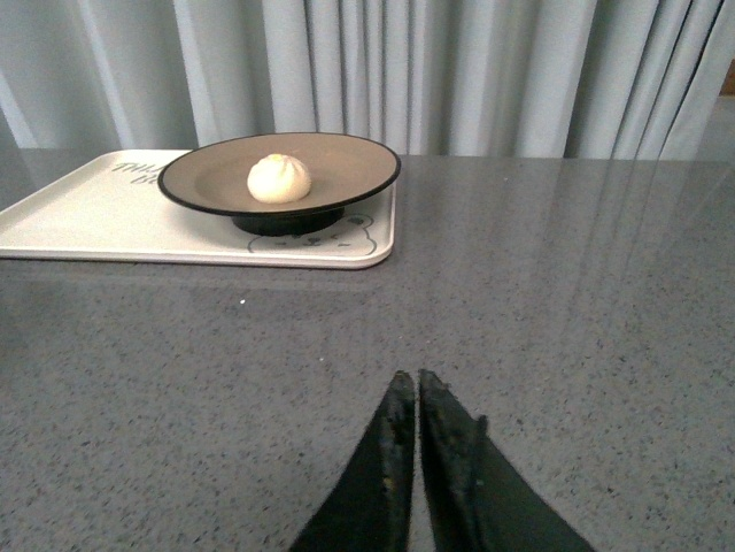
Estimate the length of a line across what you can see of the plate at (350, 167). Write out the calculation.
Actual size ≈ 20.4 cm
Edges: (161, 190), (395, 178)
Size in pixels = sqrt((395 - 161)^2 + (190 - 178)^2) = 234 px
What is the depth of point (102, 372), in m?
0.276
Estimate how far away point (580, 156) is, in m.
0.640
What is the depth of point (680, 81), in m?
0.556
